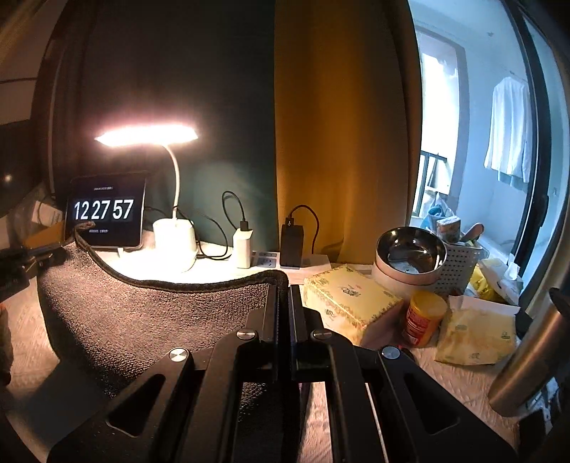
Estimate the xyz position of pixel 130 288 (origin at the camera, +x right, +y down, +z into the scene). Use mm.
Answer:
(-140, 51, 163)

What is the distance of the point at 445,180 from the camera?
66.79 inches

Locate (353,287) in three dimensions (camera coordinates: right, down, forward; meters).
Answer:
(0.101, 0.076, 0.293)

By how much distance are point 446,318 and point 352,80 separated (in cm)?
38.3

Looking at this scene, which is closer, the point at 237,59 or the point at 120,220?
the point at 237,59

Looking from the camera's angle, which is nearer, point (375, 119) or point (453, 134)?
point (375, 119)

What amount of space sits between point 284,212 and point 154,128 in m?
0.289

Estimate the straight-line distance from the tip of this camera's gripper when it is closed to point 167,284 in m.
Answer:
0.111

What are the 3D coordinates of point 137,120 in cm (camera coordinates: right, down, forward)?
(-33.8, -26.3, 38.3)

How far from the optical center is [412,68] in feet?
0.808

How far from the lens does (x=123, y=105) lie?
0.365 m

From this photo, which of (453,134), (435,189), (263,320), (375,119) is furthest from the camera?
(435,189)

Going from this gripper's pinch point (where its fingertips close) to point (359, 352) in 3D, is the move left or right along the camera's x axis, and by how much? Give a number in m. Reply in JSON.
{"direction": "right", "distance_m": 0.028}

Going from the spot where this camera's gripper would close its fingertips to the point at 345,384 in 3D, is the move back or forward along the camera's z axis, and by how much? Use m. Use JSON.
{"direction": "back", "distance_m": 0.078}

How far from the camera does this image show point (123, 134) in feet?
0.714

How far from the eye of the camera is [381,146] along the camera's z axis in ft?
1.045

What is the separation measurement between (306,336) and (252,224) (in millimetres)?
375

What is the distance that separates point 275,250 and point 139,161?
390 mm

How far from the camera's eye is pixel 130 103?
1.194ft

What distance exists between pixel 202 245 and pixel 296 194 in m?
0.234

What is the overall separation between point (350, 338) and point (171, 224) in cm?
38.5

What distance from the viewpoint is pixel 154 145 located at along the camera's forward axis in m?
0.411

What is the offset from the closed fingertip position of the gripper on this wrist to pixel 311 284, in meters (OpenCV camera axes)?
(0.041, 0.037, 0.176)

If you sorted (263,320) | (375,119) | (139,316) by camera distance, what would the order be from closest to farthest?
(263,320) < (139,316) < (375,119)

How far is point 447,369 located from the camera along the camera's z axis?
18.6 cm

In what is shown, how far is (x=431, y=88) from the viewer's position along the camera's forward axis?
4.897ft

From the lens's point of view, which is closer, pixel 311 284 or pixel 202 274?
pixel 311 284
